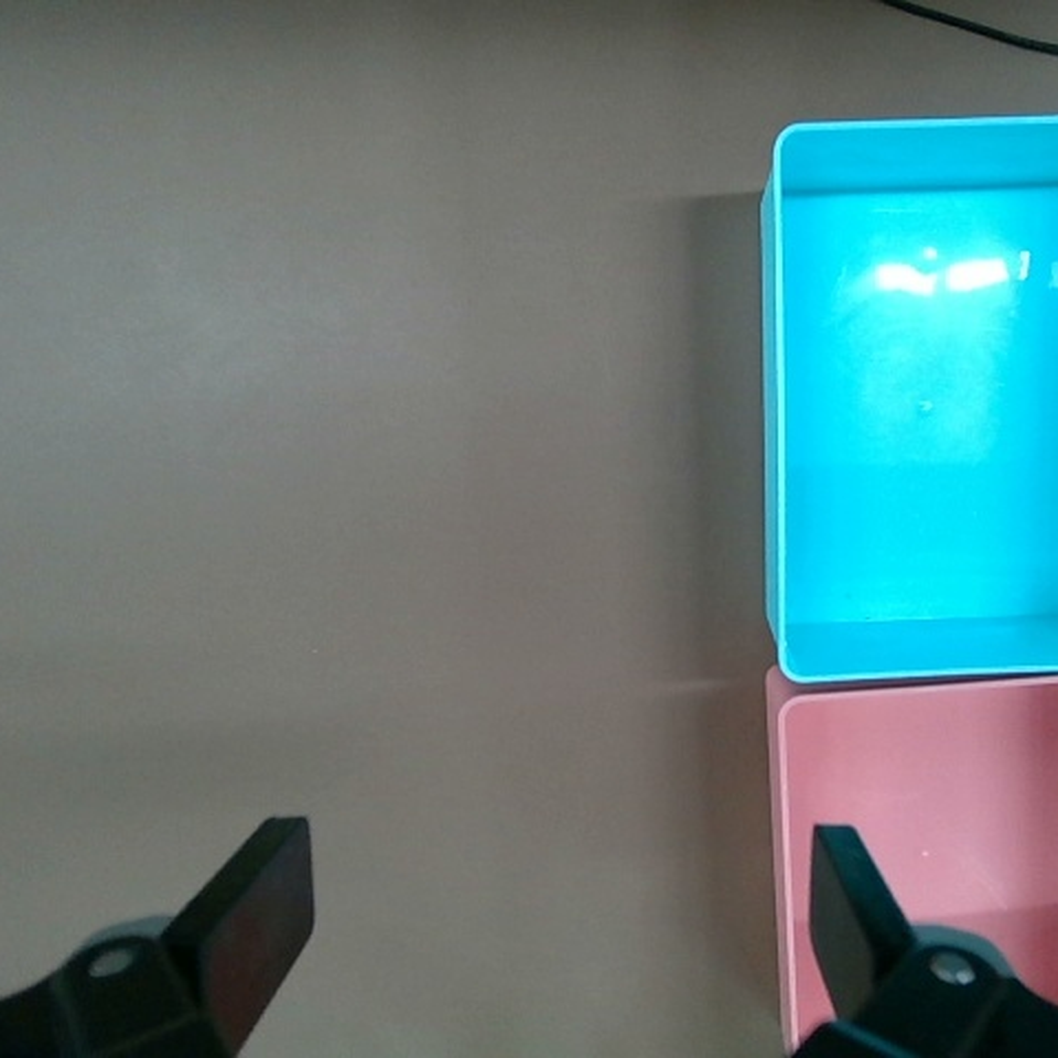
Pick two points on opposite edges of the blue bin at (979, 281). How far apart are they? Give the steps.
True size ≈ 31.8 cm
Edges: (980, 119), (988, 670)
Apparent size = sqrt((988 - 980)^2 + (670 - 119)^2) = 551 px
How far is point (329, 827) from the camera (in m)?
0.62
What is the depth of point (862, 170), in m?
0.53
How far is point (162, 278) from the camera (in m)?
0.57
